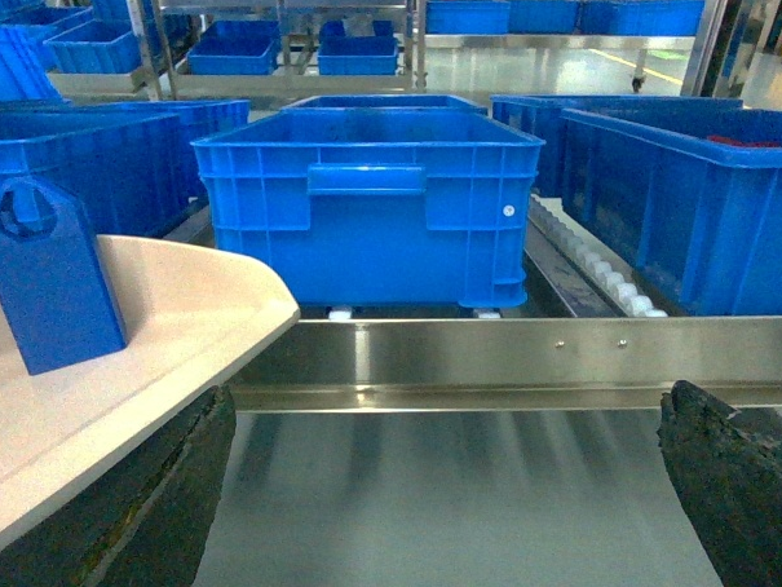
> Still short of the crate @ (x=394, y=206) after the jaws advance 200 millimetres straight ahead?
Yep.
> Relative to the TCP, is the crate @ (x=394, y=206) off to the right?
Nope.
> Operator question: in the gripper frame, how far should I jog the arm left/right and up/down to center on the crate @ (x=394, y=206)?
13 millimetres to the left / 100 millimetres down.
